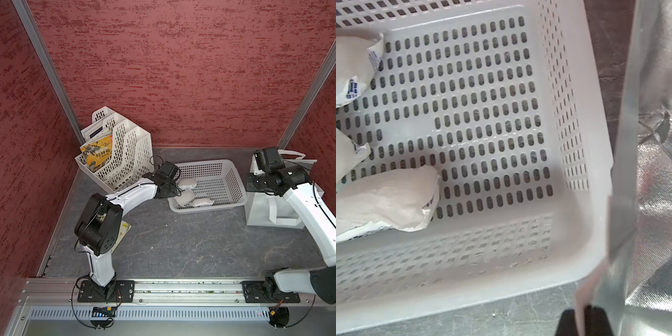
<question>What is the distance between the camera and pixel [340, 8]?
A: 21.6 cm B: 33.2 cm C: 14.1 cm</question>
<answer>B</answer>
<question>Estimate how far from the lens pixel [529, 81] is.
A: 33.3 cm B: 12.6 cm C: 20.5 cm</question>
<answer>A</answer>
<question>what's the real distance pixel [345, 85] to pixel [590, 23]
A: 22.9 cm B: 7.0 cm C: 15.4 cm D: 10.4 cm</question>
<answer>A</answer>
<question>farther from camera: pixel [590, 23] than pixel [445, 295]?
A: Yes B: No</question>
<answer>A</answer>
<question>Is pixel [345, 85] nearer to the camera than pixel [582, 196], or the other way round?
A: pixel [345, 85] B: pixel [582, 196]</question>
<answer>B</answer>
<question>Work out how far pixel [366, 154] is from the camera's viewpoint.
A: 23.2 cm B: 34.5 cm</question>
<answer>B</answer>
